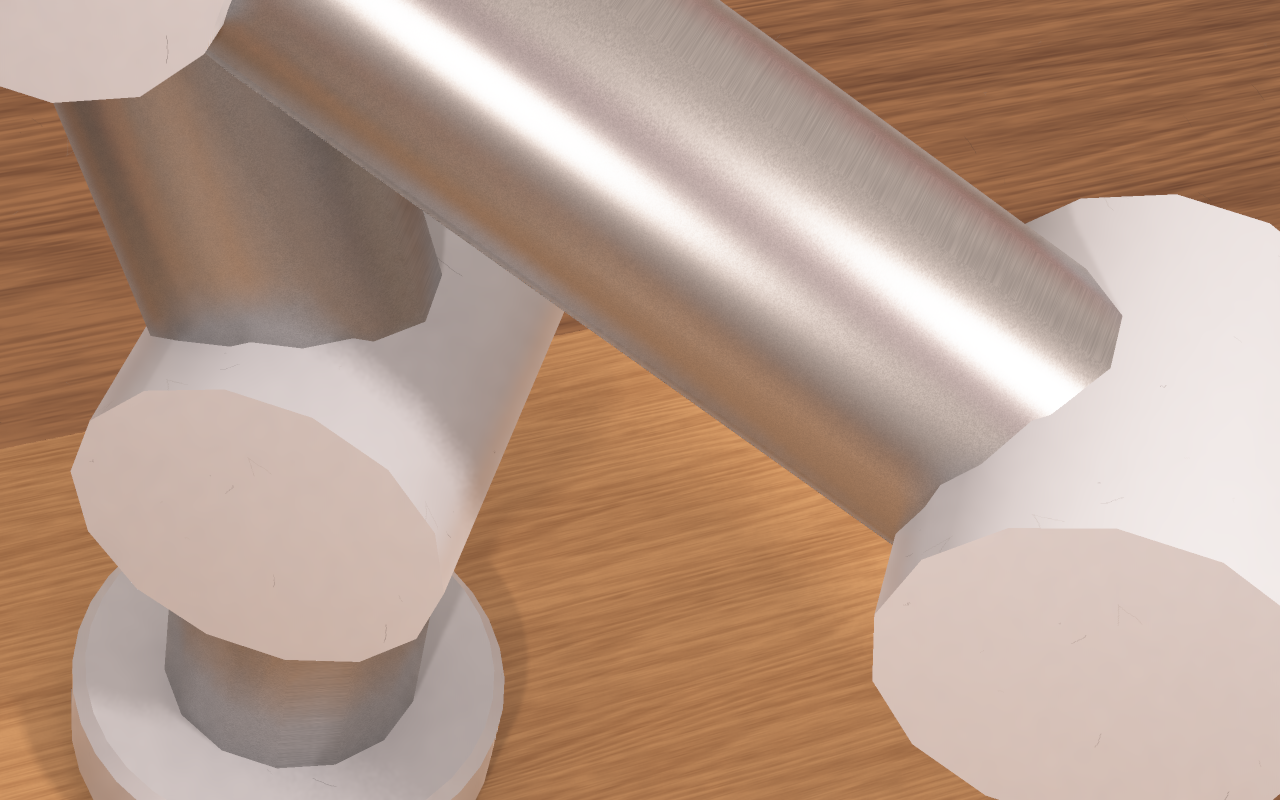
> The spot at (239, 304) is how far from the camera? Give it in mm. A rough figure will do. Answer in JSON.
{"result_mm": 644}
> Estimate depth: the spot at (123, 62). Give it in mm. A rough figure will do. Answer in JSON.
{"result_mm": 570}
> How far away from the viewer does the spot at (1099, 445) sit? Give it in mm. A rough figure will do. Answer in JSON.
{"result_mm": 561}
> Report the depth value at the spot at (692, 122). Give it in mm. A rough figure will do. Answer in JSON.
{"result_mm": 564}
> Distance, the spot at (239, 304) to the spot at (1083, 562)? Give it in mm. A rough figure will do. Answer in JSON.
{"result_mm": 230}
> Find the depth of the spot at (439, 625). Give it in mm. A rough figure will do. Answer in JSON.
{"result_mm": 837}
